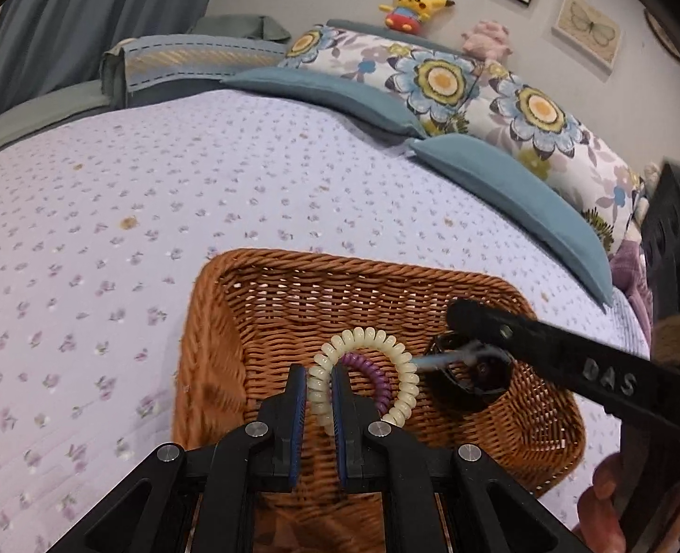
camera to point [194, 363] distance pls 120 mm
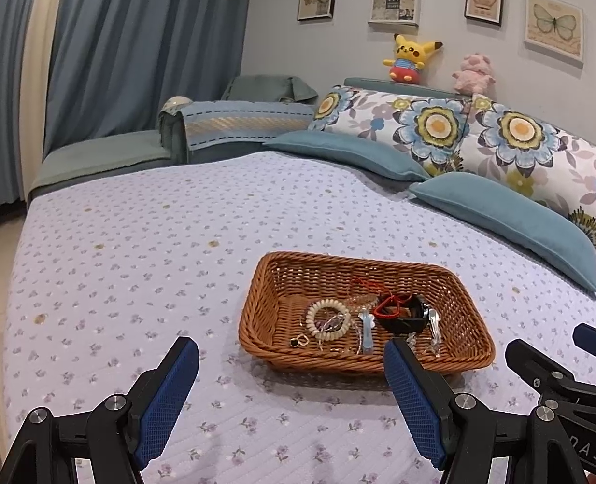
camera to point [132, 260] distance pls 451 mm
